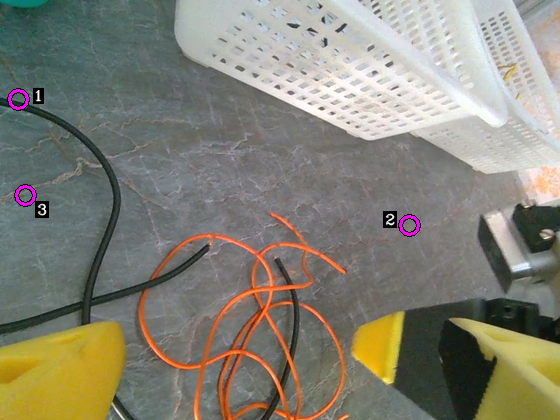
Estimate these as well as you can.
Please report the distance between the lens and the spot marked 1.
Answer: about 6.1 in
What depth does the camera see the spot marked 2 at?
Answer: about 12.7 in
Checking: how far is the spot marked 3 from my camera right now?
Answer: about 5.6 in
